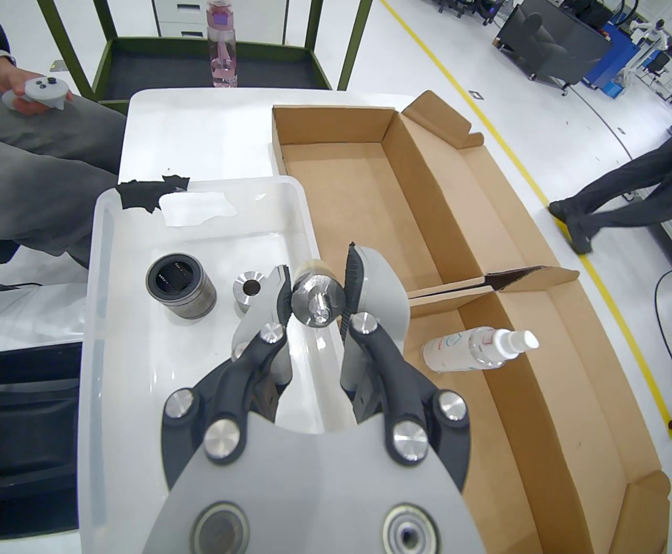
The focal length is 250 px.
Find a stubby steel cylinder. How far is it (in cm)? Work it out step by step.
Position in the image: (314, 308)
Opposite edges: (292, 313), (335, 279)
Apparent size = sqrt((335 - 292)^2 + (313 - 279)^2) = 55 px
Physical size: about 2.5 cm
Distance from the camera = focal length * physical size / apparent size = 250 * 2.5 / 55 = 11.4 cm
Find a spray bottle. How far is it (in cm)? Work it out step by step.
Position in the image: (478, 349)
Opposite edges: (478, 326), (481, 370)
Apparent size = sqrt((481 - 478)^2 + (370 - 326)^2) = 44 px
Physical size: about 4.2 cm
Distance from the camera = focal length * physical size / apparent size = 250 * 4.2 / 44 = 23.9 cm
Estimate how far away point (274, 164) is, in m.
0.409
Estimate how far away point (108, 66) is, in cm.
66.6
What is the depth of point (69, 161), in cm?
39.5
